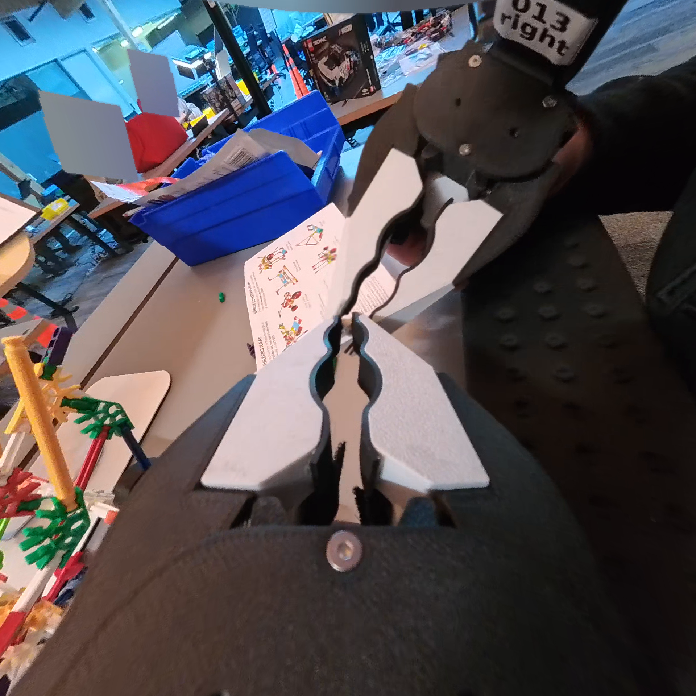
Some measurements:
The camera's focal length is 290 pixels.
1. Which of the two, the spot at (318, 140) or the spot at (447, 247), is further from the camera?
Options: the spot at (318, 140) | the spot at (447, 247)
the spot at (318, 140)
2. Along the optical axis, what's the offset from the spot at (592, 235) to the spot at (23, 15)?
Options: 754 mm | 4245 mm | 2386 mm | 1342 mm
4245 mm
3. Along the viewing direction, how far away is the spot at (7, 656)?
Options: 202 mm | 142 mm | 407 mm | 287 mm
142 mm
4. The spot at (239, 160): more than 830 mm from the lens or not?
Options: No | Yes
No
